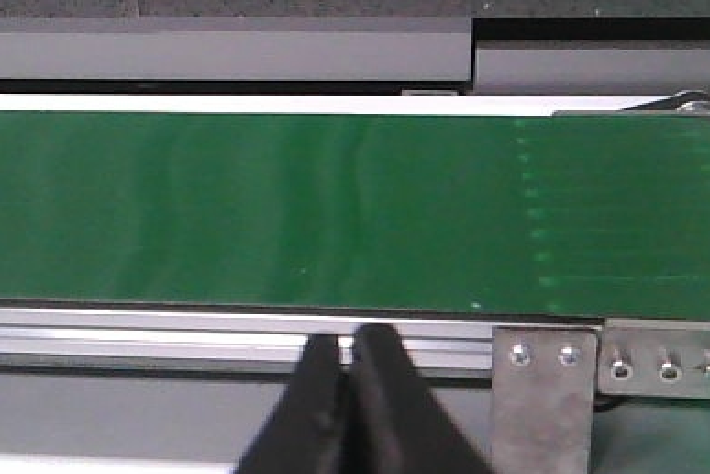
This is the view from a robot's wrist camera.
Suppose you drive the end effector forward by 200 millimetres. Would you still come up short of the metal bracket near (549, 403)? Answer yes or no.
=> no
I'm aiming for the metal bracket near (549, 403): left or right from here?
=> Right for the metal bracket near (549, 403).
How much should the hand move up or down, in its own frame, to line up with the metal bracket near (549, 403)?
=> The gripper should go 116 millimetres down.
